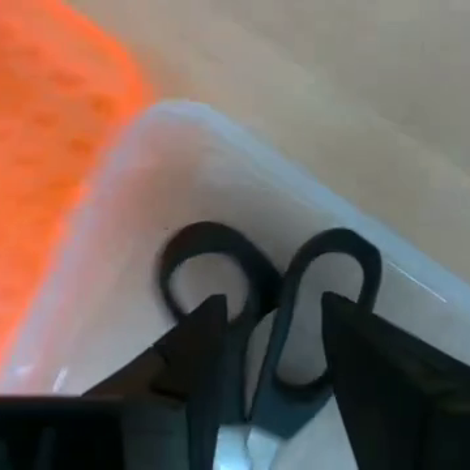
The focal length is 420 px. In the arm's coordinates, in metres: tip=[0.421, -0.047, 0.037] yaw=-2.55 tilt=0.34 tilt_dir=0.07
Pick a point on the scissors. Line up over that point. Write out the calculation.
Scissors: pixel (270, 307)
Where the gripper would land: (289, 282)
Gap right in the image ≈ -0.006 m
Gap up in the image ≈ -0.008 m
Image right, in the arm's axes = (cos(yaw), sin(yaw)) = (cos(-2.55), sin(-2.55)) = (-0.830, -0.558)
Image up, in the arm's axes = (-sin(yaw), cos(yaw)) = (0.558, -0.830)
Move = gap right × image right + gap up × image up = -0.006 × (-0.830, -0.558) + (-0.008) × (0.558, -0.830) = (0.001, 0.010) m
New position = tip + move = (0.421, -0.047) + (0.001, 0.010) = (0.422, -0.037) m
Length of the move = √(0.001² + 0.010²) = 0.010 m
Lined up before the move (within 0.02 m)? 0.010 < 0.02, so yes
